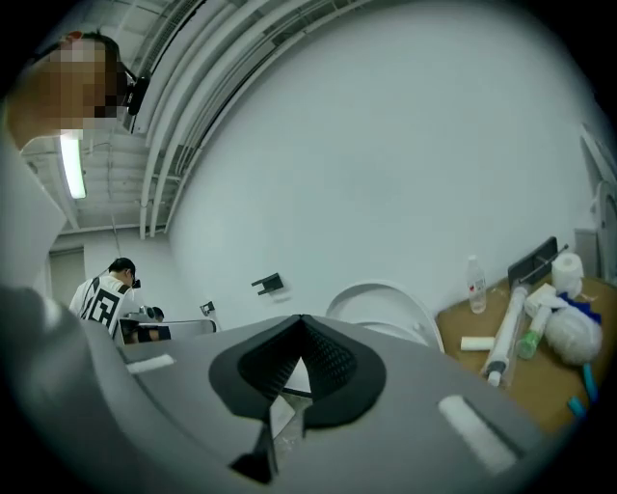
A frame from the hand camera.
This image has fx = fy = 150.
> Range to the lid at (381,298)? Answer in centimeters. Just the number.
37.7
> Determine the distance from the lid at (381,298) to pixel (274,212). Answer in centimeters. Just the number.
68.0
> Of pixel (277,295) and pixel (415,205), which sits deeper in the scene?
pixel (277,295)
> What distance separates pixel (438,237) from the camera? Answer in centimeters. Just the number.
45.0
